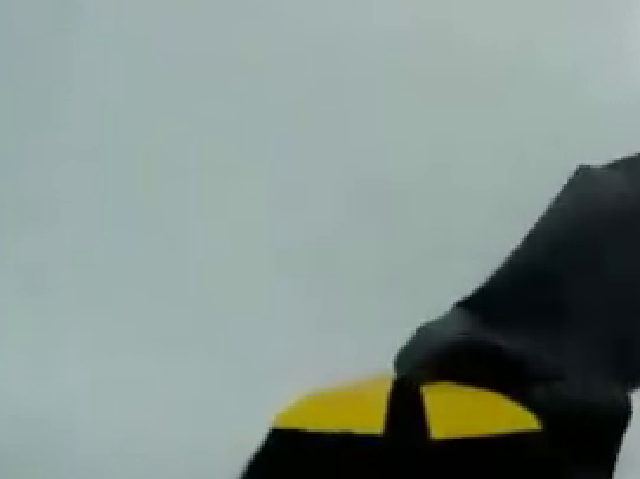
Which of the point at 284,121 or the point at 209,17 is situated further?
the point at 209,17

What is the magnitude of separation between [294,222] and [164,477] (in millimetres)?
126

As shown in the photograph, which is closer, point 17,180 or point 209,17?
point 17,180

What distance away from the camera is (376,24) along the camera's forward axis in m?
0.389

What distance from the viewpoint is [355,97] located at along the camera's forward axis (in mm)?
302

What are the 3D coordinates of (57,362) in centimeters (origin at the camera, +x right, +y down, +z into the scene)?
(-10.6, 5.1, 17.6)

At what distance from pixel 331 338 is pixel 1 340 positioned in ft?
0.472

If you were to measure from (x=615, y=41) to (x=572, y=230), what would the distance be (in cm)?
31.7

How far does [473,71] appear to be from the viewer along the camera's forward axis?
1.073 feet

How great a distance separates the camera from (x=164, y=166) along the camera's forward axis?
260 millimetres

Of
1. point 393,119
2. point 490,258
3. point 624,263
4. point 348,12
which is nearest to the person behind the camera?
point 624,263

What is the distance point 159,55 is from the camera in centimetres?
35.7

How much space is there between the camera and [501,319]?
0.174 meters

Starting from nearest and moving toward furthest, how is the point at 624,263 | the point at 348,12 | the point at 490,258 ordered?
the point at 624,263
the point at 490,258
the point at 348,12

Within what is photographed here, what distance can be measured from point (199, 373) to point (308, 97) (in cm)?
19.3

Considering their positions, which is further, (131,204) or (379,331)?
(131,204)

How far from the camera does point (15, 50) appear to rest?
393mm

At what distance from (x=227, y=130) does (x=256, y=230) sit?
83 millimetres

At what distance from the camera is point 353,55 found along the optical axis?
0.346m

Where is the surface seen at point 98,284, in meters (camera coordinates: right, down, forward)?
(-0.098, 0.022, 0.204)

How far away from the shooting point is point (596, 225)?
18.5 centimetres

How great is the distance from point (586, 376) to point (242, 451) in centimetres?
12.0

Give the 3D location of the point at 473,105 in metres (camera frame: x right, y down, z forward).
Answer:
(0.096, -0.085, 0.295)
